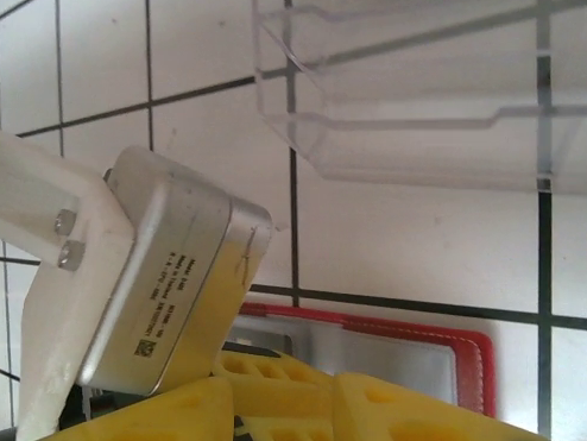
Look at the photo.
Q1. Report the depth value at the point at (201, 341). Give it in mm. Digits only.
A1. 94

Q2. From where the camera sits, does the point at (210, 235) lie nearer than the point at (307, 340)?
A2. yes

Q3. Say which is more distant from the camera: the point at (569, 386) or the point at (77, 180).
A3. point at (569, 386)

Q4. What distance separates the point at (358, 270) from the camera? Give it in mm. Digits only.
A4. 195

